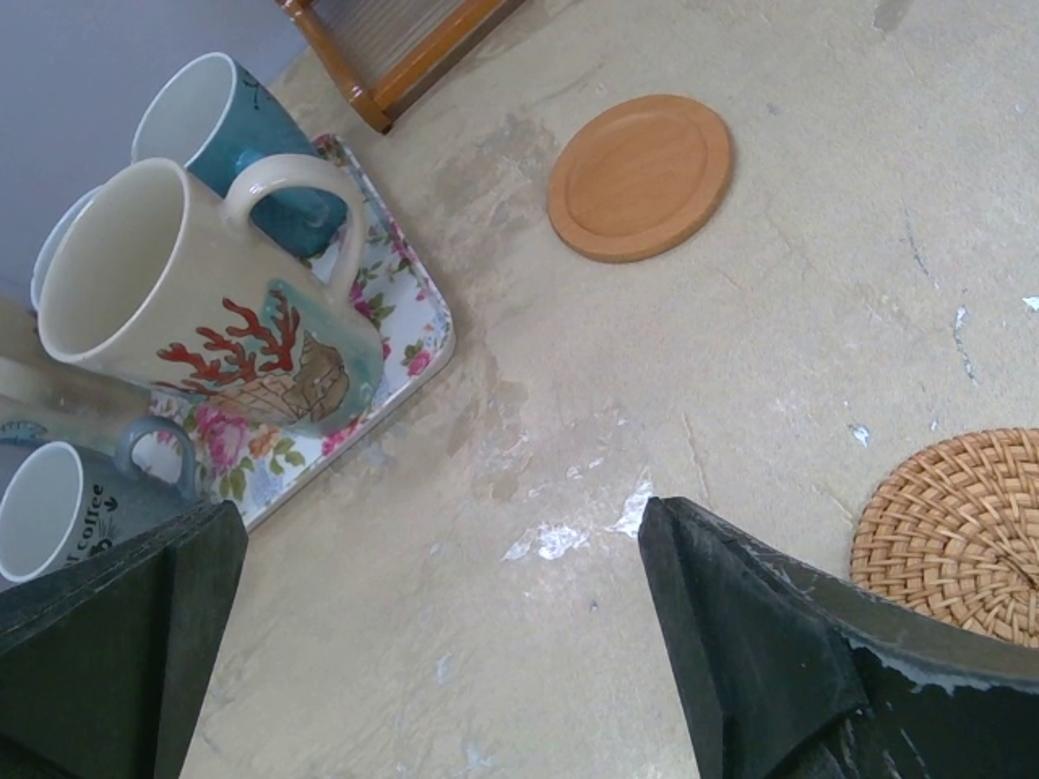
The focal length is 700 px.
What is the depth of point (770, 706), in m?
0.089
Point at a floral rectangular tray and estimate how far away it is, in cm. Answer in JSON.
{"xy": [257, 461], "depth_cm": 39.8}
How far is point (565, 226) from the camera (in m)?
0.340
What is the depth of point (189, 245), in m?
0.260
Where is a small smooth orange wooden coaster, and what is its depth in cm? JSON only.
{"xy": [645, 163], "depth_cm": 33.0}
